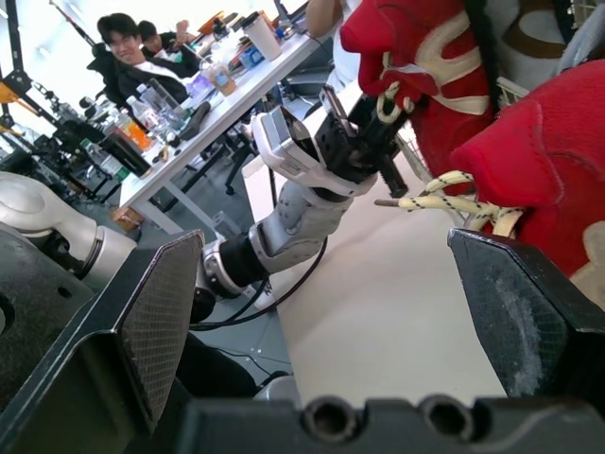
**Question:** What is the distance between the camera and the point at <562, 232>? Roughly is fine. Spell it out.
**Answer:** eleven centimetres

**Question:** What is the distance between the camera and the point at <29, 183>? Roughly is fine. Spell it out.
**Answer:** thirty-two centimetres

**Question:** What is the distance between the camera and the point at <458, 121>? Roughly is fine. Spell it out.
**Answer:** twenty-four centimetres

